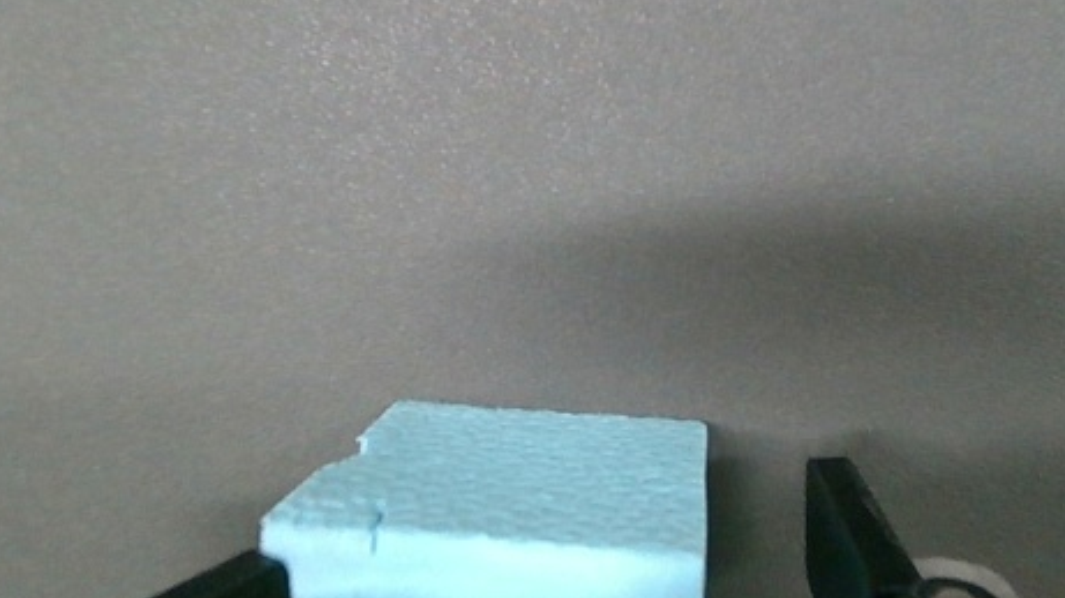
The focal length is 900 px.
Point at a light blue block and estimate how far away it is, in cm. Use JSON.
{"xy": [497, 569], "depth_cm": 11.8}
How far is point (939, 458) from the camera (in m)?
0.161
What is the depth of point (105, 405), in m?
0.174
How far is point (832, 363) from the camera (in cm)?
16.2
